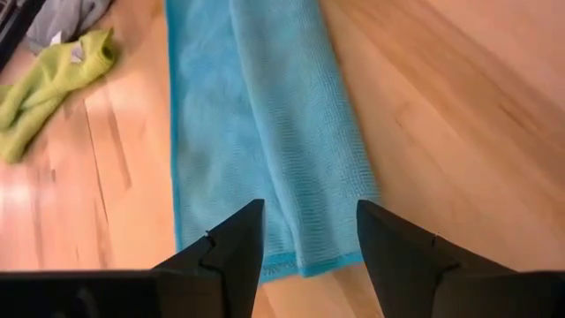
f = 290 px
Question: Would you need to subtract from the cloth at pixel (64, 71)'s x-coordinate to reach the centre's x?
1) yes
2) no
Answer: 2) no

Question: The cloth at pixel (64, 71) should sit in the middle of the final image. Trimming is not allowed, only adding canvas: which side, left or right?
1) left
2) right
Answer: 1) left

